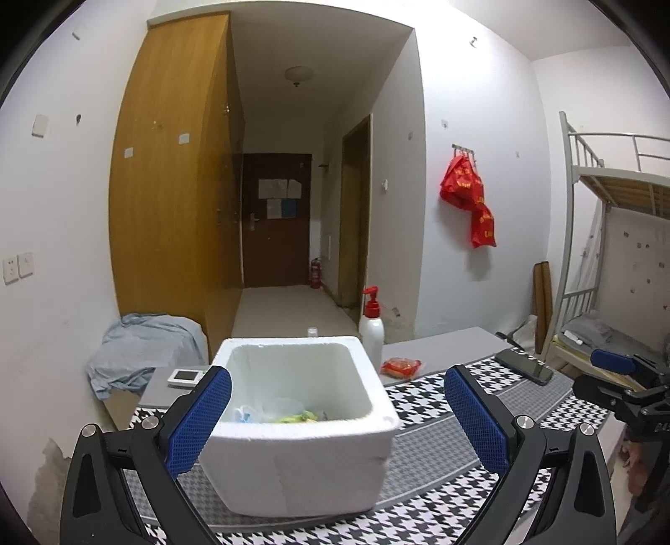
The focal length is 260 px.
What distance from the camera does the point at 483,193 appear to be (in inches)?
53.79

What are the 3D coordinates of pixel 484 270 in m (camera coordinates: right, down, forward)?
(1.066, -0.156, 1.651)

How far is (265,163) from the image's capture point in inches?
134.17

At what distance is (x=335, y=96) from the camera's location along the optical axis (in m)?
2.41

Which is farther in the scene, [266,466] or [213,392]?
[266,466]

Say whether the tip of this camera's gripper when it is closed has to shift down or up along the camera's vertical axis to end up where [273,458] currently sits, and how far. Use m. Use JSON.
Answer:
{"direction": "down", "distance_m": 0.099}

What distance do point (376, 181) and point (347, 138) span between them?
0.95 metres

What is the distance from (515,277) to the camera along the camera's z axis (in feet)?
5.87

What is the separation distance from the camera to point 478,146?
1380 millimetres

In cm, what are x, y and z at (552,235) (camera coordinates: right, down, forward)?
(208.1, -53.8, 179.5)

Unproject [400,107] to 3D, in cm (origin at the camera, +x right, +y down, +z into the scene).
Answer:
(45.1, -131.7, 146.4)

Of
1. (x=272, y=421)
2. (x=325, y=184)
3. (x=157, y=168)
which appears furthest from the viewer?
(x=325, y=184)

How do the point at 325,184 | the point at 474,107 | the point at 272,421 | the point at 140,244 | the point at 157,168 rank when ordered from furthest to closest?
the point at 325,184, the point at 474,107, the point at 140,244, the point at 157,168, the point at 272,421

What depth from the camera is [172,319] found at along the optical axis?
1.21 meters

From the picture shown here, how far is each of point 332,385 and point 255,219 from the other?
3.69 meters

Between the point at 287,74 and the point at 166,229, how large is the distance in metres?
1.96

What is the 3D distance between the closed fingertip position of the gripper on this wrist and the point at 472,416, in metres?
0.07

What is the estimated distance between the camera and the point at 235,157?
102.66 inches

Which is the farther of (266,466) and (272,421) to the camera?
(272,421)

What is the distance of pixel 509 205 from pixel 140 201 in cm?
246.2

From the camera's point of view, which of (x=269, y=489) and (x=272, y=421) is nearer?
(x=269, y=489)

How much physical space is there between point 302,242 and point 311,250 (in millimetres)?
188

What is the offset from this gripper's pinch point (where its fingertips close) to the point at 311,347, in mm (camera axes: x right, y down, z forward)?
(-33, 37, 192)

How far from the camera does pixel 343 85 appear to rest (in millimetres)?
2125

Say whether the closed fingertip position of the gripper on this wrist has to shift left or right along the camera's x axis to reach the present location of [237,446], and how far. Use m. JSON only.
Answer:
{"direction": "left", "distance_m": 0.077}

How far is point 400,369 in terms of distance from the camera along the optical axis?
0.51m

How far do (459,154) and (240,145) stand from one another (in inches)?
110.97
